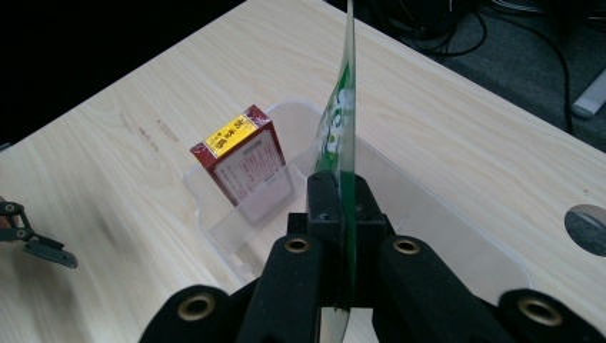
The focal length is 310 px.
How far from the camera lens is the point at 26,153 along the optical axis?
0.409 m

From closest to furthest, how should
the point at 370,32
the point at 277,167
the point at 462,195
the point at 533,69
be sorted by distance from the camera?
the point at 277,167 < the point at 462,195 < the point at 370,32 < the point at 533,69

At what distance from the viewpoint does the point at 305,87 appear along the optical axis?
15.99 inches

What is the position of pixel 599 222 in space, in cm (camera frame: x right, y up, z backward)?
(28.1, -4.8, -29.3)

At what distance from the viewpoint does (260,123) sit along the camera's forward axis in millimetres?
229

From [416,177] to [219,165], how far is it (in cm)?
20.8

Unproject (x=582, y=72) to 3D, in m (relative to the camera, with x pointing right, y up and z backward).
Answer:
(1.048, 0.372, -1.158)

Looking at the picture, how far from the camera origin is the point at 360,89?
0.394 metres

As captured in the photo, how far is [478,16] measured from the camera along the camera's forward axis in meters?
1.368

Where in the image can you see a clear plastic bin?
(400, 193)

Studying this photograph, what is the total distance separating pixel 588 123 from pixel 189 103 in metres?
1.300

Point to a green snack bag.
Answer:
[340, 122]

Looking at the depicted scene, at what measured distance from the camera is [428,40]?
133.4 cm

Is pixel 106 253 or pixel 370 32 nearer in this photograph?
pixel 106 253

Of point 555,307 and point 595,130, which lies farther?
point 595,130

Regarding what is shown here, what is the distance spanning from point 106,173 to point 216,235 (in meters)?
0.203

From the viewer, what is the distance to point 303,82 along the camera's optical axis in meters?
0.412

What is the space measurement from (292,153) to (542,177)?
0.253m

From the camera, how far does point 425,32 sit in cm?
129.3
